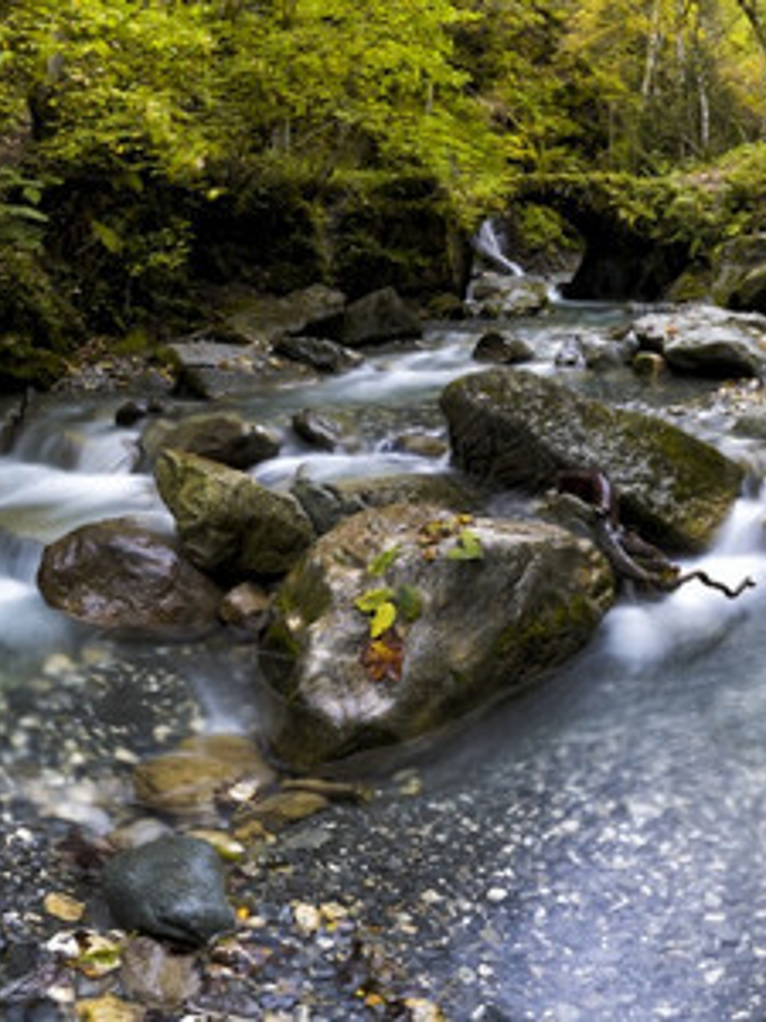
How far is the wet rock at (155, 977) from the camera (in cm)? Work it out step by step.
Endpoints: (119, 973), (200, 973)
Physical span ≈ 26.0 cm
Apparent span = 200 − 119 = 81 px
Focal length ≈ 1170 px
Depth = focal length × physical span / apparent span = 1170 × 26.0 / 81 = 375.6 cm
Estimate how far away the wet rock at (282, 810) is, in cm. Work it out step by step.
Endpoints: (235, 835), (326, 795)
Physical span ≈ 40.9 cm
Apparent span = √((326 − 235)² + (835 − 795)²) = 99 px
Depth = focal length × physical span / apparent span = 1170 × 40.9 / 99 = 483.4 cm
